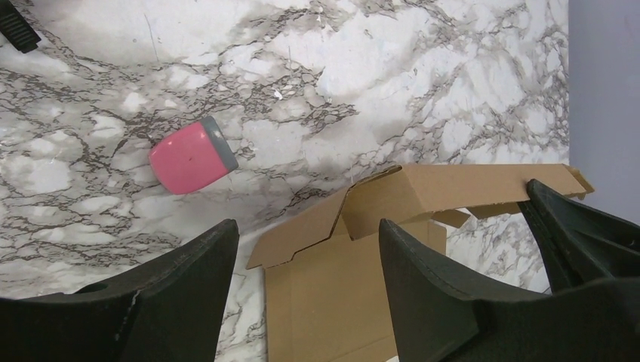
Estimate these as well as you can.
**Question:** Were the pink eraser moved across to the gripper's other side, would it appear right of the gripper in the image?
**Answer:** yes

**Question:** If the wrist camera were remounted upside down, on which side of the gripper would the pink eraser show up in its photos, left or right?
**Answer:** right

